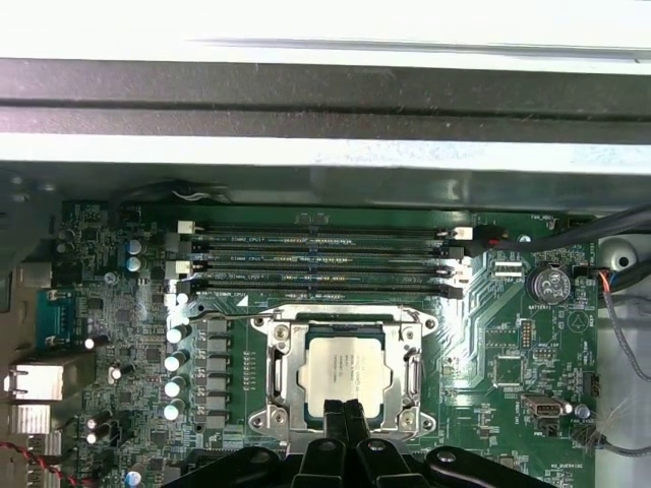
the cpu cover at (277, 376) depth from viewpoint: 216 mm
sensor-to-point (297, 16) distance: 251 mm
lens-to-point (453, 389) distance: 222 mm
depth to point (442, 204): 203 mm
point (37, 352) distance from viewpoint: 205 mm
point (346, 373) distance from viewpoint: 213 mm
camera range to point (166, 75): 74 mm
